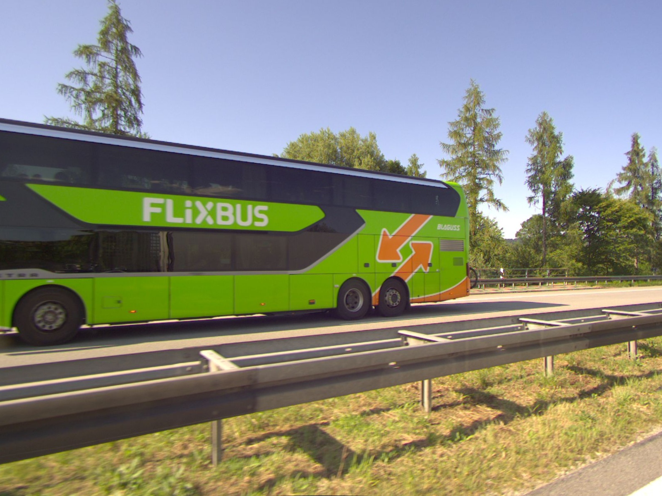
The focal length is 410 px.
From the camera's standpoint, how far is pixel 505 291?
20090 mm

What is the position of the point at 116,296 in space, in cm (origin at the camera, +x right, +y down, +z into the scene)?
(-415, 91, 783)

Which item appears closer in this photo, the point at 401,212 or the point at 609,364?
the point at 609,364

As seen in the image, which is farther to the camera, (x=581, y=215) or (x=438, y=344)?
(x=581, y=215)

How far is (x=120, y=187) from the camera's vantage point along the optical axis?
7.91 metres

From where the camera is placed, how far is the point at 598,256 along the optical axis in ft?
109

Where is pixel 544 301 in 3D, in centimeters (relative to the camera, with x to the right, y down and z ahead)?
(756, 183, 1454)

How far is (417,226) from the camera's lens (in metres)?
12.1

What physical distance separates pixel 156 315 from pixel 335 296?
430 cm

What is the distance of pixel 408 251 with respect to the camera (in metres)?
11.9

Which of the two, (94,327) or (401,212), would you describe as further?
(401,212)

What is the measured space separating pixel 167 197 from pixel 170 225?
57 centimetres

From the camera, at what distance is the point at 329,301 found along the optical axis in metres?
10.4

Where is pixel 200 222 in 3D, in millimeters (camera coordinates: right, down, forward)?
(-2809, -518, 8756)

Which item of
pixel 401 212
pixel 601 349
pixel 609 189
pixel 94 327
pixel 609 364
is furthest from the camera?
pixel 609 189

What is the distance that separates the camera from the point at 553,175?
3256 centimetres

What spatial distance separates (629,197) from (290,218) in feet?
139

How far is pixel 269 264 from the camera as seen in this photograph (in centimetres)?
954

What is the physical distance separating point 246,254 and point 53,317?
383 cm

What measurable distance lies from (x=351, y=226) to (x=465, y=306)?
5080mm

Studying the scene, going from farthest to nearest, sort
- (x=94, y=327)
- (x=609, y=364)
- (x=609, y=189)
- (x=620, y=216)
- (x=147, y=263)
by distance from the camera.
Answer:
1. (x=609, y=189)
2. (x=620, y=216)
3. (x=94, y=327)
4. (x=147, y=263)
5. (x=609, y=364)

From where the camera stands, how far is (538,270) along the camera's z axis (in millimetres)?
27728

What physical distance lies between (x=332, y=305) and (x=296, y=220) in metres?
2.32
